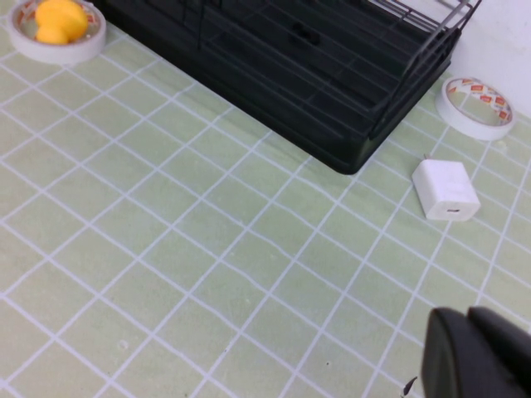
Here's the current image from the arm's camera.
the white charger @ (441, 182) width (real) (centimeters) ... 4.9
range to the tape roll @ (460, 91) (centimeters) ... 62.2
